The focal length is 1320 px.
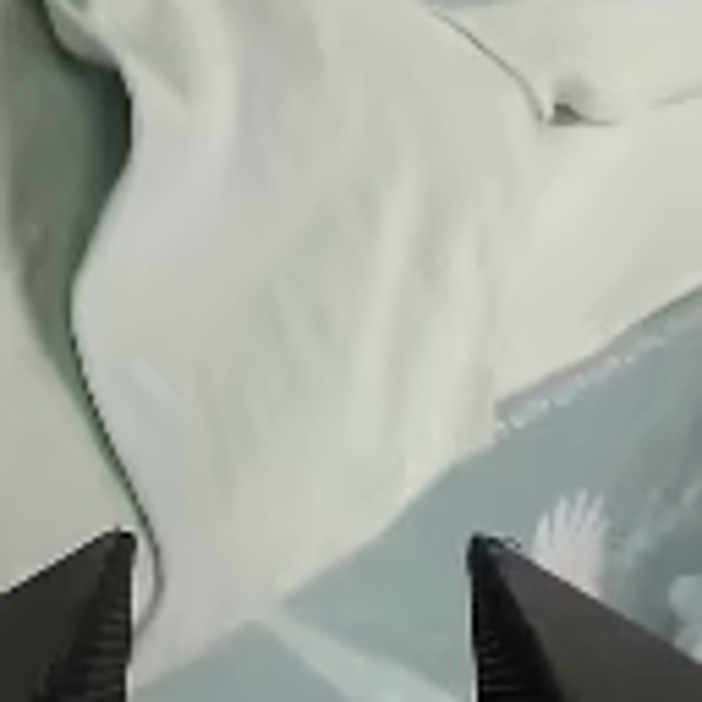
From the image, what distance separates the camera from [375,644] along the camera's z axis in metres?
0.446

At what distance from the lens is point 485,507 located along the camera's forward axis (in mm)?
491

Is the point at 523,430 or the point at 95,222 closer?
the point at 95,222

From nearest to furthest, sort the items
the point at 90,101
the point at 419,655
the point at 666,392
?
the point at 90,101, the point at 419,655, the point at 666,392

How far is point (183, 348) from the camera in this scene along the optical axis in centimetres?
31.2

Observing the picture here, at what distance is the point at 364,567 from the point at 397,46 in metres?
0.167

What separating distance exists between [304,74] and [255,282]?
0.053m

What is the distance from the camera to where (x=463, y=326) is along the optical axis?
0.425 m

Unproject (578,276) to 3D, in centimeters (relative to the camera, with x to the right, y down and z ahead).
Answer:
(8.6, -2.8, 50.3)

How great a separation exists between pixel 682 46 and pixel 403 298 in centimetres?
21.0

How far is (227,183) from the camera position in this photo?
12.18 inches

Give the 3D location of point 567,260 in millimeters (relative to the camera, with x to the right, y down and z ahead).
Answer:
(80, -34, 491)

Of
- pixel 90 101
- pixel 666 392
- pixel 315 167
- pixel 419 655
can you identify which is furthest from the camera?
pixel 666 392

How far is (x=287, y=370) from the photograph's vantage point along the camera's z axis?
0.347 metres

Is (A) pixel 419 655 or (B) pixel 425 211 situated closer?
(B) pixel 425 211

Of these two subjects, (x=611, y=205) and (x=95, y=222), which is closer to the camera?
(x=95, y=222)

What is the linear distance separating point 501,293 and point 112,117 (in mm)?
204

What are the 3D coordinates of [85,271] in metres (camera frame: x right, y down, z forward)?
(-0.056, -0.017, 0.277)

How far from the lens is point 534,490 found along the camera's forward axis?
529mm

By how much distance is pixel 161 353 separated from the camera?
1.002 ft

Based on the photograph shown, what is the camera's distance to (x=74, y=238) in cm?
27.3

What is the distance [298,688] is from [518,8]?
22.1 cm

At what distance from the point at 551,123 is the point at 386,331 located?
0.113 meters
